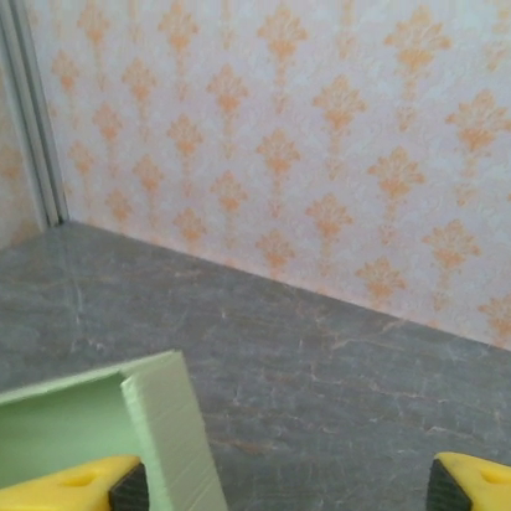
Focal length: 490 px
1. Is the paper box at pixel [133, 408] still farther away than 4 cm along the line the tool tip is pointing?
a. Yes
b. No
a.
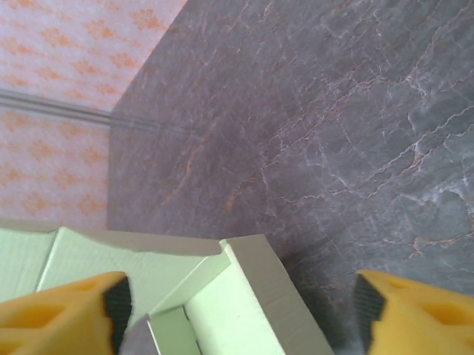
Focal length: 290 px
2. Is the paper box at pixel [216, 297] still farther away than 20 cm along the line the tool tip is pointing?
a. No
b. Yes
a.
